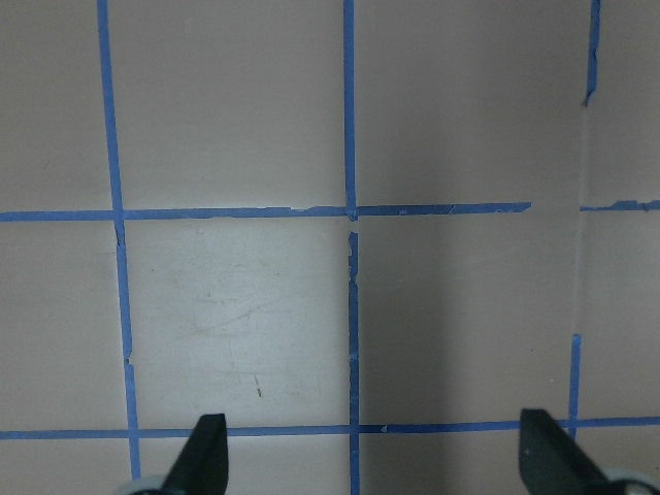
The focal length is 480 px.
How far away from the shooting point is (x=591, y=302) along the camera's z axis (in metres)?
0.516

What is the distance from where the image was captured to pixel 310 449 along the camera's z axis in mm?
536

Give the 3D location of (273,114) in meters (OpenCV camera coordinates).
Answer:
(-0.065, -0.131, 0.480)

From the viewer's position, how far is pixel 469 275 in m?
0.510

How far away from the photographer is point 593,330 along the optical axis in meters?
0.521

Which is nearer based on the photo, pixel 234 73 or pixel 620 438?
pixel 234 73

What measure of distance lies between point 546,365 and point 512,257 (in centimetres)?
12.8

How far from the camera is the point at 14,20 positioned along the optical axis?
46.0 cm

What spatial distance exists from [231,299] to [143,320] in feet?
0.315

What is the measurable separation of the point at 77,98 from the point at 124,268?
17.5 centimetres

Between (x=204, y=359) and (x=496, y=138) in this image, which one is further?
(x=204, y=359)

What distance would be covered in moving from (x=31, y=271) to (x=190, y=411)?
0.730 feet

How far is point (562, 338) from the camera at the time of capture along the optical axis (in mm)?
522

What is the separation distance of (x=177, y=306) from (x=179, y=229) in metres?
0.083

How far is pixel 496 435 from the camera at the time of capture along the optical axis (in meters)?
0.538

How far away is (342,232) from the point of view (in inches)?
19.68

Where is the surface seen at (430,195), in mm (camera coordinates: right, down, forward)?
(94, -53, 496)

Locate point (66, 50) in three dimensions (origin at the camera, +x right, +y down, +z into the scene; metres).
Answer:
(-0.264, -0.191, 0.466)

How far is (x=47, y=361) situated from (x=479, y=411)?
47.1cm

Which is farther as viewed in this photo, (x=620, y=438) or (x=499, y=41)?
(x=620, y=438)

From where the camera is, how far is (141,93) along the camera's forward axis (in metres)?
0.474
